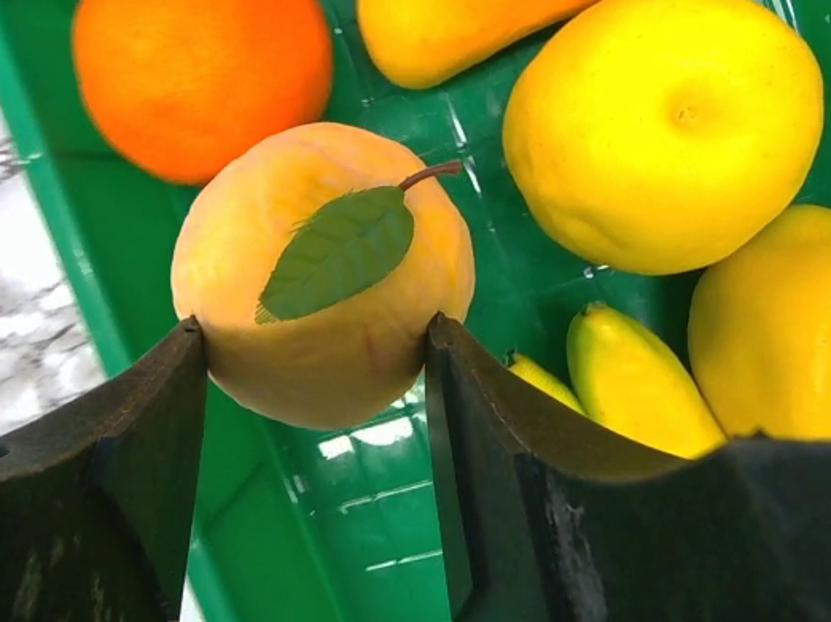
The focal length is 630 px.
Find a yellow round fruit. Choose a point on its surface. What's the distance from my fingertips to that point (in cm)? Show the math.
Where the fingertips would meet: at (329, 336), depth ≈ 14.9 cm
Yellow round fruit: at (664, 118), depth ≈ 13.9 cm
Ahead = object depth − fingertip depth = 13.9 − 14.9 = -1.0 cm
Right of the fingertips ≈ 7.5 cm
Down from the fingertips ≈ -5.0 cm
Distance = √(ahead² + right² + down²) = √((-1.0)² + 7.5² + (-5.0)²) = 9.1 cm
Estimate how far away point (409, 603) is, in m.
0.240
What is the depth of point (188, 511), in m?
0.109
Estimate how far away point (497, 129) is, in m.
0.214
